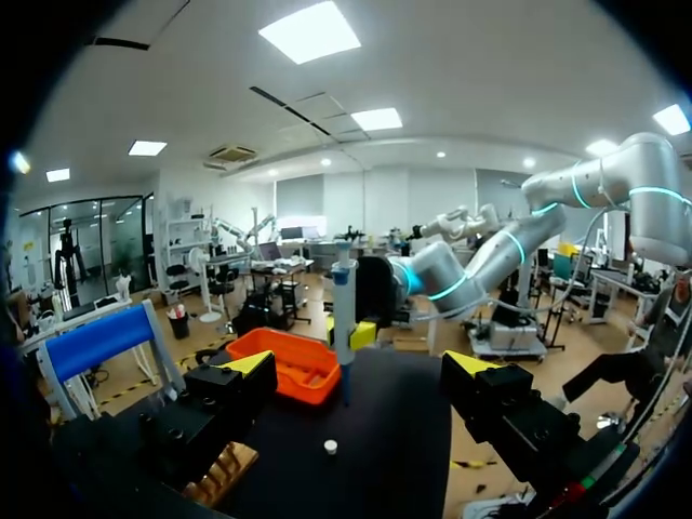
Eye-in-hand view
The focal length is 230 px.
Which of these two is further from the camera: the stopper @ (330,446), the orange bin @ (288,363)?
orange bin
Depth reading at the point at (508,194)? (in m) Number only.
4.15
So which is further, the point at (193,254) or the point at (207,173)?
point at (207,173)
What depth would a depth sensor at the camera report for the pipette @ (343,318)? (in m) Number only.
0.25
How do the point at (248,160) and the point at (320,278) compare, which is closer to the camera?
point at (248,160)
How far into the scene is the point at (333,121), counting from the camera? (in m) Number only.
2.70
